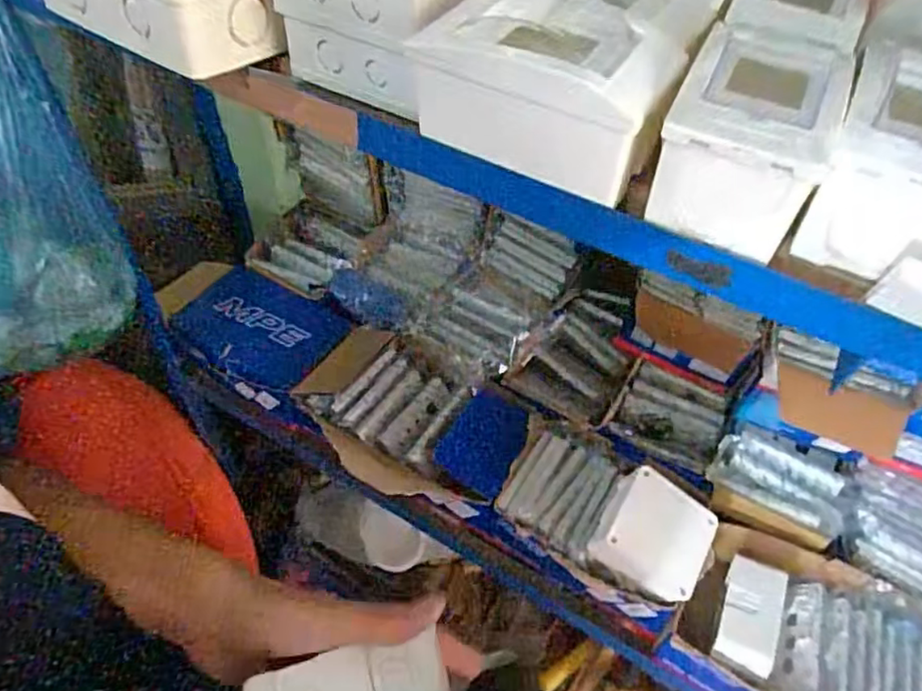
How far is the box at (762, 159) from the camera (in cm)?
31.9
